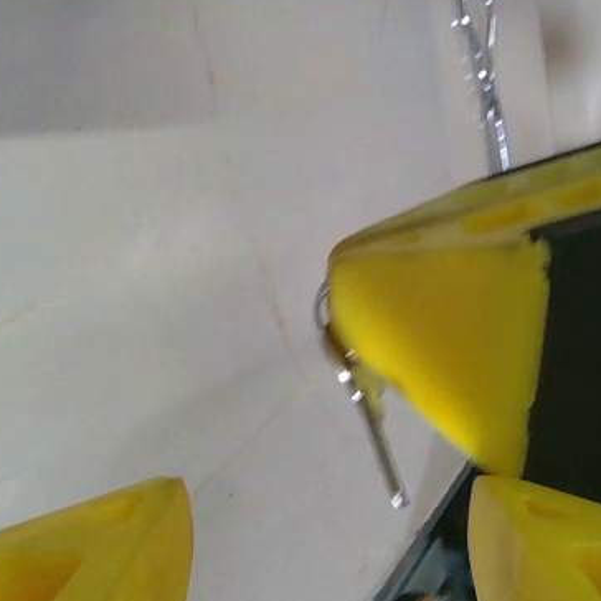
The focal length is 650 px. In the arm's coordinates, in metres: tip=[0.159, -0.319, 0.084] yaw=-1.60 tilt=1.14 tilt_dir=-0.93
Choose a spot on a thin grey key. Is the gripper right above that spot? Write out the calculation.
Thin grey key: pixel (377, 443)
Spot straight below the gripper: (25, 472)
Error right in the picture ~ 0.141 m
Error up in the picture ~ -0.008 m (as if seen from straight overhead; perspective puts the point's pixel above the landing spot)
Picture right, in the arm's axes = (cos(yaw), sin(yaw)) = (cos(-1.60), sin(-1.60)) = (-0.029, -1.000)
Picture up, in the arm's axes = (-sin(yaw), cos(yaw)) = (1.000, -0.029)
Move = error right * picture right + error up * picture up = 0.141 * (-0.029, -1.000) + (-0.008) * (1.000, -0.029) = (-0.012, -0.141) m
Goal = tip + move = (0.159, -0.319) + (-0.012, -0.141) = (0.147, -0.460) m
Length of the move = sqrt((-0.012)**2 + (-0.141)**2) = 0.142 m
Lined up (within 0.02 m)? 0.142 >= 0.02, so no
